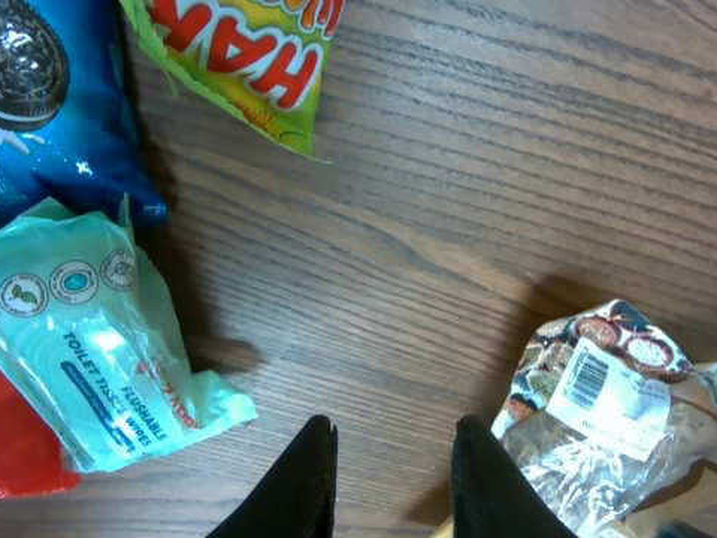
### A hand reaching in from which edge of the photo is more likely to knock the teal wipes pack at 56,283, left or right?
Left

### Suppose the image is rotated 180 degrees. Which of the Oreo pack at 47,117 or the teal wipes pack at 56,283 would end up nearer the top edge?
The teal wipes pack

